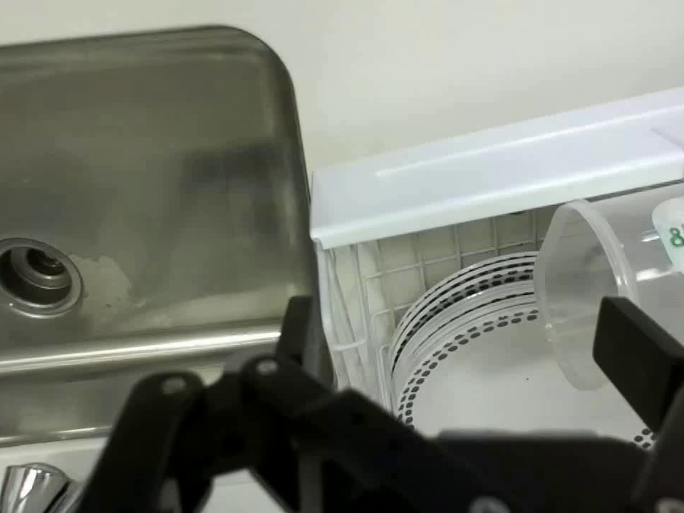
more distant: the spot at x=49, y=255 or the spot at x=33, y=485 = the spot at x=49, y=255
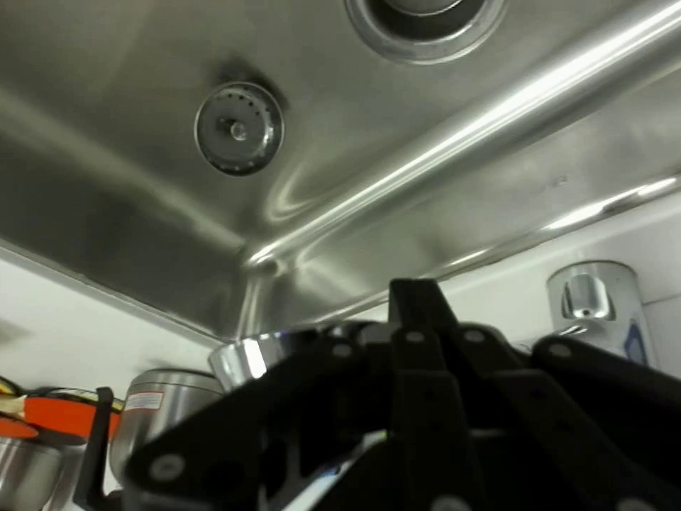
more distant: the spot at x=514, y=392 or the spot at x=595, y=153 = the spot at x=595, y=153
